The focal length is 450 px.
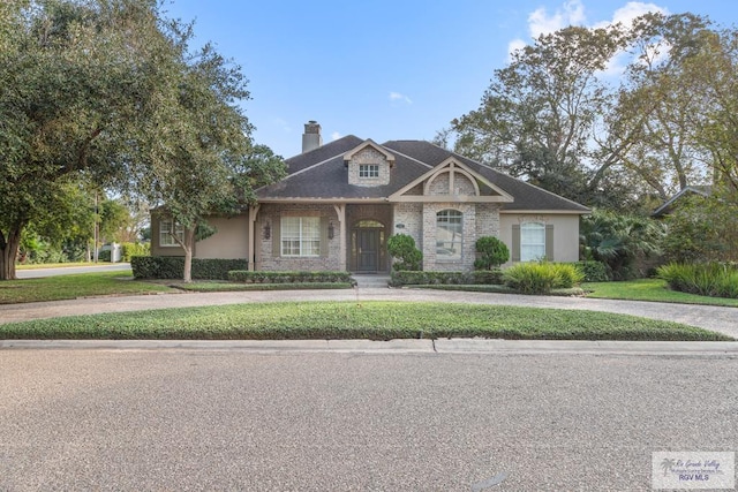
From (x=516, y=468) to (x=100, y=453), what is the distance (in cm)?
305

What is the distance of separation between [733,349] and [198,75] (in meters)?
14.8

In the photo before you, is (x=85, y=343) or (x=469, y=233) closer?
(x=85, y=343)

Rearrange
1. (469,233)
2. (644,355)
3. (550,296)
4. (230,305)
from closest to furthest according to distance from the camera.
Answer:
(644,355) → (230,305) → (550,296) → (469,233)

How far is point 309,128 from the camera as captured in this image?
25.8 m

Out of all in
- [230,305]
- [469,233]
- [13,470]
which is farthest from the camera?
[469,233]

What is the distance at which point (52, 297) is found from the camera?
12852 millimetres

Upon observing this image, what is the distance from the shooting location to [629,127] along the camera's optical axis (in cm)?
2733

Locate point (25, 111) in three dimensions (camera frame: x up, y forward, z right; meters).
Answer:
(2.68, 8.92, -6.82)

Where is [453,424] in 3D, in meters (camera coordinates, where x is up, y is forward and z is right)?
(-1.57, 3.94, 0.74)

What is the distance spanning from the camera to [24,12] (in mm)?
10180

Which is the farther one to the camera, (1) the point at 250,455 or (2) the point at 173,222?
(2) the point at 173,222

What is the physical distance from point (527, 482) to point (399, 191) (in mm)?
15920

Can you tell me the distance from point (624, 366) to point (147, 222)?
64954 millimetres

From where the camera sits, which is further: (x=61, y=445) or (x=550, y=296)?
(x=550, y=296)

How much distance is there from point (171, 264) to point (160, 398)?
16.2 meters

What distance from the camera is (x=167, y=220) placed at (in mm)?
20031

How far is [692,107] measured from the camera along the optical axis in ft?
61.3

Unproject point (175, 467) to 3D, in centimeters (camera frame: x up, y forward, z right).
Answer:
(-156, 316, -136)

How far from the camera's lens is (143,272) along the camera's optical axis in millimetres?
19516

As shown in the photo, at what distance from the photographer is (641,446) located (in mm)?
3490

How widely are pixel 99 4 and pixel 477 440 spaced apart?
13.3m

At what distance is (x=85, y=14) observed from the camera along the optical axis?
35.0 feet
